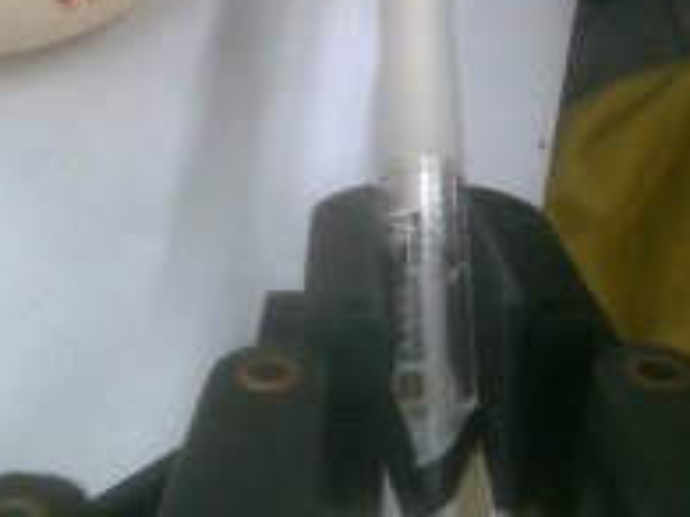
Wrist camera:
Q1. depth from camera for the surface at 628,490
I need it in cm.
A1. 6.4

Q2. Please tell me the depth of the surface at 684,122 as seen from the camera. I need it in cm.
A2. 25.6

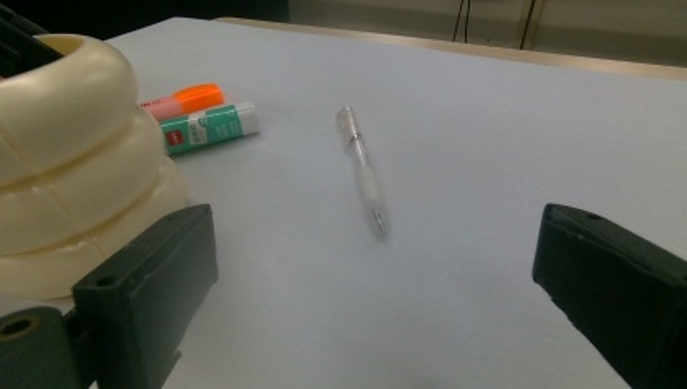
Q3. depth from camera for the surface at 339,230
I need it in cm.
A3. 19.6

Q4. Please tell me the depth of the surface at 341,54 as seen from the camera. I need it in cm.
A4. 41.1

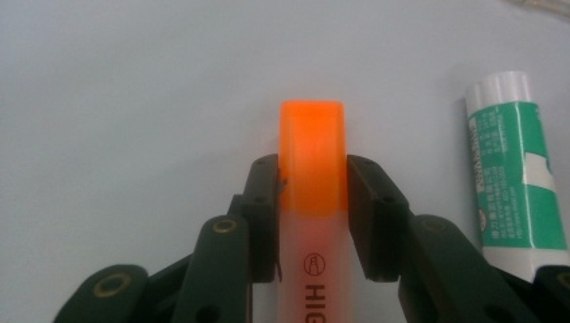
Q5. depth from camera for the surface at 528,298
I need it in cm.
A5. 6.0

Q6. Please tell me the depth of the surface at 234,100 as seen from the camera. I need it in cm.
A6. 13.2

